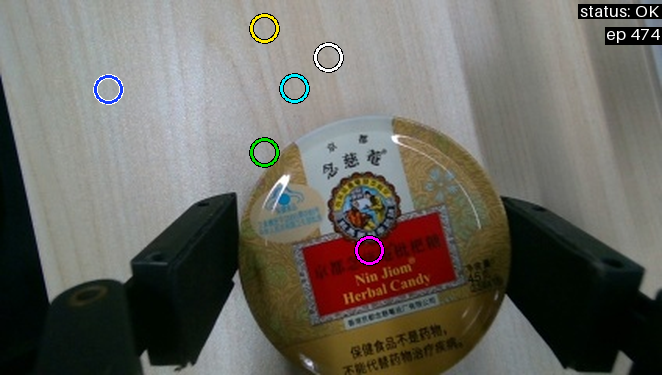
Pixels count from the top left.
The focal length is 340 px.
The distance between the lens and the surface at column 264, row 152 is 0.110 m.
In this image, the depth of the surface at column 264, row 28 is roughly 0.111 m.
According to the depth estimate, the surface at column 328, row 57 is 0.111 m from the camera.
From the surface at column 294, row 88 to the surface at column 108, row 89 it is 0.061 m.
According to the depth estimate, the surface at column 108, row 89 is 0.111 m from the camera.
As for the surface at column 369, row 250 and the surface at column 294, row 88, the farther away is the surface at column 294, row 88.
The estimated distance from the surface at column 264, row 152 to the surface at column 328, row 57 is 0.037 m.
